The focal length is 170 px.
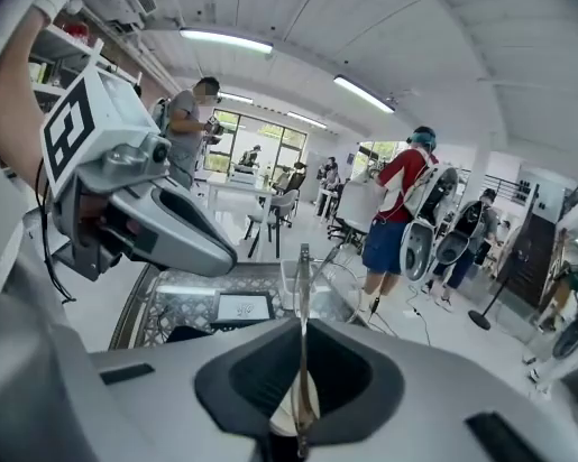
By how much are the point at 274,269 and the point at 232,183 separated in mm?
1119

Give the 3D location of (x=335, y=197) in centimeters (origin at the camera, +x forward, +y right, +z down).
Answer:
(385.6, 108.0, -79.1)

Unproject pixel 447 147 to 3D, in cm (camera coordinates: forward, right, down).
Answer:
(263.7, 348.2, -192.9)

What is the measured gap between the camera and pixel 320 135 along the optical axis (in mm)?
5011

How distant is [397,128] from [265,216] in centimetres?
400.4

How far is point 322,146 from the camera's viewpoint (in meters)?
5.126

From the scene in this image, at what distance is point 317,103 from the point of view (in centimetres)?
367.4

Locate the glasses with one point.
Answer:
(302, 285)

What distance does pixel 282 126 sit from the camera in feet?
16.229

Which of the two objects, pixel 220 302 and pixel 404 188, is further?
pixel 404 188

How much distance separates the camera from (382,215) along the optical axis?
1161 millimetres

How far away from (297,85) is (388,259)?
3.947 metres

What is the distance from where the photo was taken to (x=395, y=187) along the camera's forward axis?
104.9 cm

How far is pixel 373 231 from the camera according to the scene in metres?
1.238

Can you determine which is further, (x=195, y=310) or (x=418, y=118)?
(x=418, y=118)

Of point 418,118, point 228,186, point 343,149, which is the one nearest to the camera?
point 228,186

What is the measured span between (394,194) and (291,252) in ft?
4.923

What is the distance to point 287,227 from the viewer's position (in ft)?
10.481
